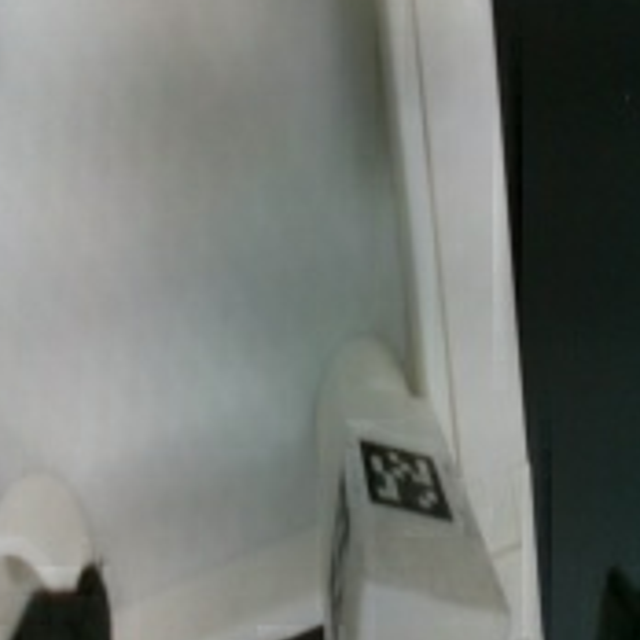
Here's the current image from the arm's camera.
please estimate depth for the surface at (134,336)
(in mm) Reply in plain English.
Estimated at 193 millimeters.
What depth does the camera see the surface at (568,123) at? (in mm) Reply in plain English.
Roughly 192 millimeters.
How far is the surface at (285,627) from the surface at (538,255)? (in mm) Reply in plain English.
Straight line: 110 millimeters.
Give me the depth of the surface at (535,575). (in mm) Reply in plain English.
The surface at (535,575) sits about 187 millimeters away.
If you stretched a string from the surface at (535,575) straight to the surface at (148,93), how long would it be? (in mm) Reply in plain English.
~149 millimeters
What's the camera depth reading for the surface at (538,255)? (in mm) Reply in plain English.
The camera is 198 millimeters from the surface at (538,255).
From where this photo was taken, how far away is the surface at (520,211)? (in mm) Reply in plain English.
Roughly 195 millimeters from the viewpoint.
